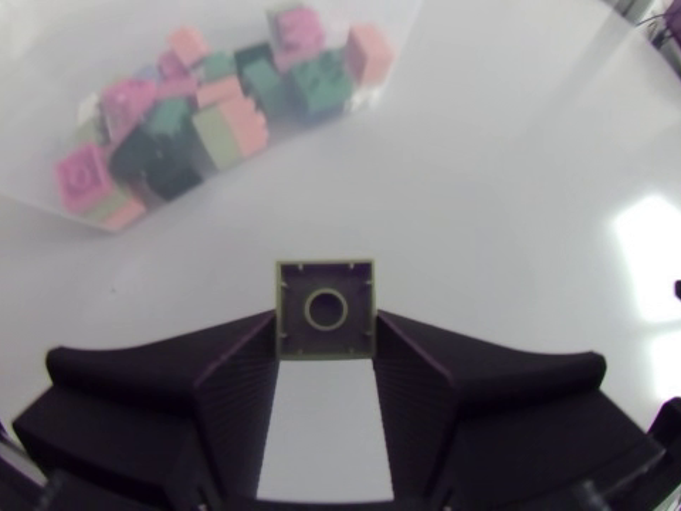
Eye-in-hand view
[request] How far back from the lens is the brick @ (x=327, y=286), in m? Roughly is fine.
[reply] 0.10 m
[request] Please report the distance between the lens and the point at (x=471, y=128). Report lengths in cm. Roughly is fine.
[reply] 23 cm
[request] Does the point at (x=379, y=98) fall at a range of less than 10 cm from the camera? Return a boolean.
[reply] false
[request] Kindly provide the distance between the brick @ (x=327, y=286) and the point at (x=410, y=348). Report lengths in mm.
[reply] 42 mm
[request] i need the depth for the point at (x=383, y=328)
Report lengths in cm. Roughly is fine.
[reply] 9 cm
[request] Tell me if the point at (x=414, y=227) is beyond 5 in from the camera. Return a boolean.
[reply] true
